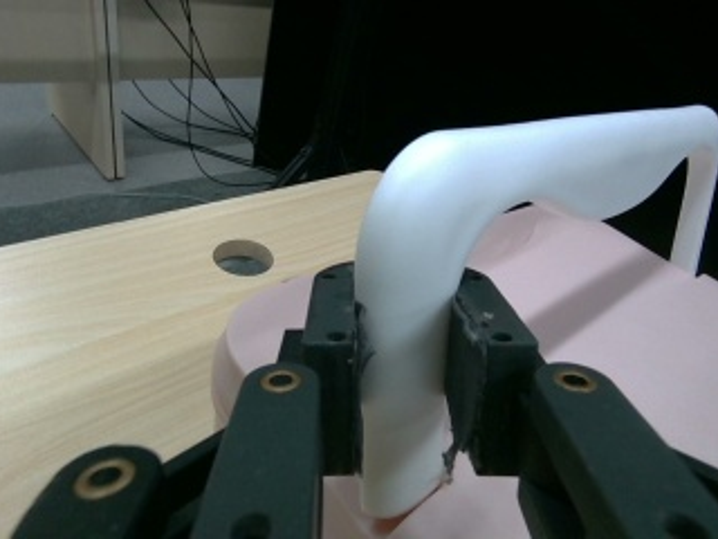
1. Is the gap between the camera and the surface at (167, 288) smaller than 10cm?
Nope
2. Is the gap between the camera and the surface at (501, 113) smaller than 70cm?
Nope
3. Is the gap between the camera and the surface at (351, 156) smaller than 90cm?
Nope
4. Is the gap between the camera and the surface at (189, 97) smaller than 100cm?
Nope
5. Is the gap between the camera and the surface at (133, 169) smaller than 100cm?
Nope
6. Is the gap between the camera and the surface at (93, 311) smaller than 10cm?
Nope
